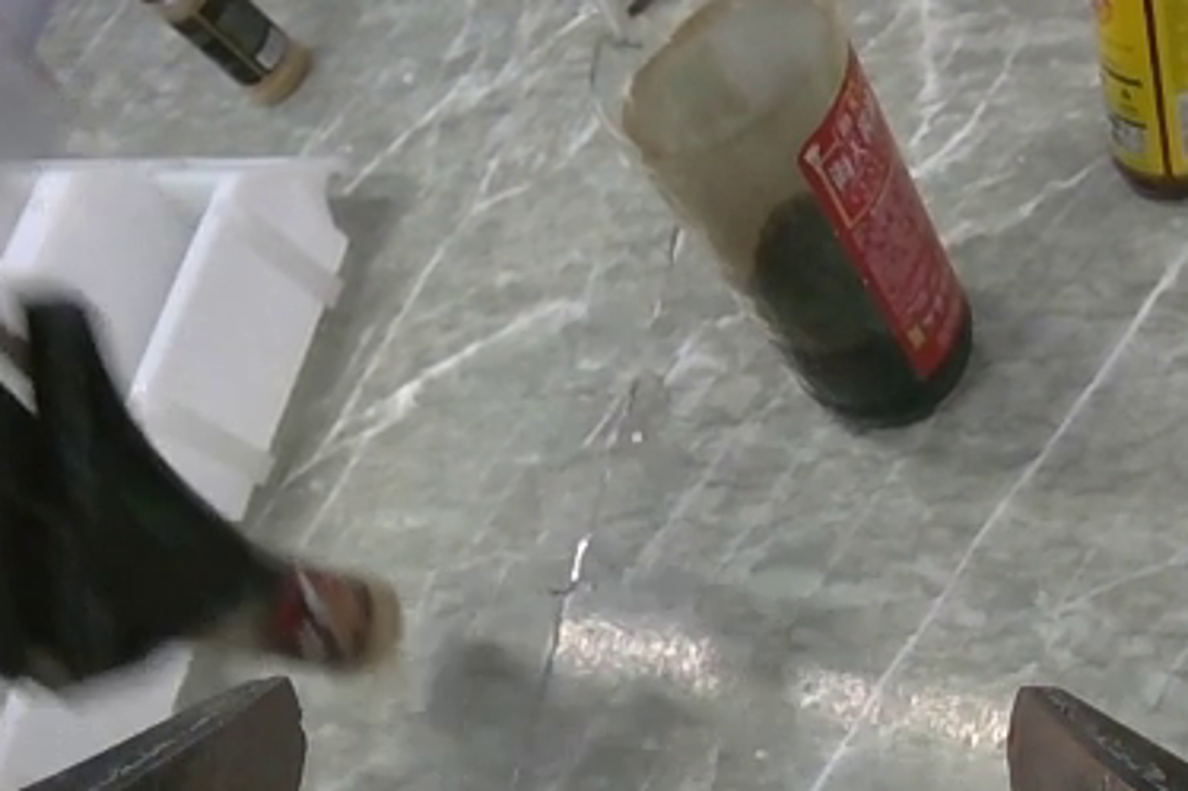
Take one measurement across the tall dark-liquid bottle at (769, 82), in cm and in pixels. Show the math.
Actual size ≈ 5.9 cm
Edge pixels: (630, 145), (850, 46)
Apparent size = sqrt((850 - 630)^2 + (145 - 46)^2) = 241 px
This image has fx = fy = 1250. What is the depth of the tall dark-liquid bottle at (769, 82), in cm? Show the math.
Depth = focal length * actual size / apparent size = 1250 * 5.9 / 241 = 30.6 cm
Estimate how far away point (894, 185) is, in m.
0.345
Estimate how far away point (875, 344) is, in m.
0.384
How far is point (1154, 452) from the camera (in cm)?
39.9
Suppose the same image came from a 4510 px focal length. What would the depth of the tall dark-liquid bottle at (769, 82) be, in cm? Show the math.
Depth = focal length * actual size / apparent size = 4510 * 5.9 / 241 = 110.4 cm
